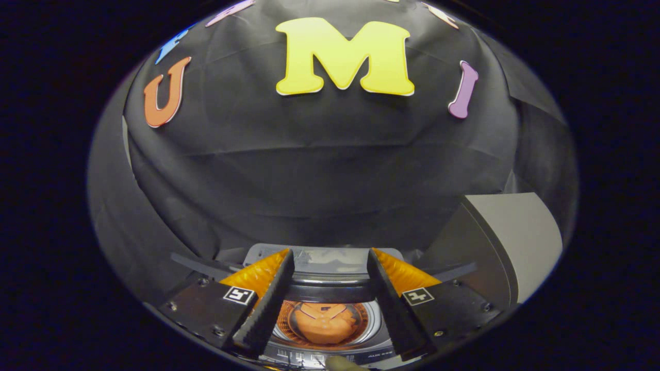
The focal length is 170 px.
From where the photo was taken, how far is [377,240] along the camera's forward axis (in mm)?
747

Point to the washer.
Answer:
(329, 350)

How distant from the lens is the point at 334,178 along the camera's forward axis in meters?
0.506

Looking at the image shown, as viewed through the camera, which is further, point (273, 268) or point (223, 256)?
point (223, 256)

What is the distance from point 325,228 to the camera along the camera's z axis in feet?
2.150

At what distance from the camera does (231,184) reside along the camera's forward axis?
19.12 inches

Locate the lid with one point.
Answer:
(507, 242)

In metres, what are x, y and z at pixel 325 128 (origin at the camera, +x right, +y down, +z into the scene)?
(-0.023, -0.173, 0.397)

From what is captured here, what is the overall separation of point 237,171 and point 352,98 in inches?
16.26

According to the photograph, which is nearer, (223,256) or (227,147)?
(227,147)

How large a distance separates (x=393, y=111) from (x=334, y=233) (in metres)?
0.567

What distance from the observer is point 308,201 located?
1.838 feet

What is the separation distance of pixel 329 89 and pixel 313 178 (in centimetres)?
29.2

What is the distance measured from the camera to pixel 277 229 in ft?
2.115

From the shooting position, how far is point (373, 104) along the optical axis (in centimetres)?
36.3

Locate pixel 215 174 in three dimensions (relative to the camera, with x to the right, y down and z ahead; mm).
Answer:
(-401, -49, 453)

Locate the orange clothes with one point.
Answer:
(323, 322)

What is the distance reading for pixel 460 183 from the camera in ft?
1.876

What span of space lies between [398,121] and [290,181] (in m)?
0.376

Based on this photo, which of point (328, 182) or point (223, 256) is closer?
point (328, 182)
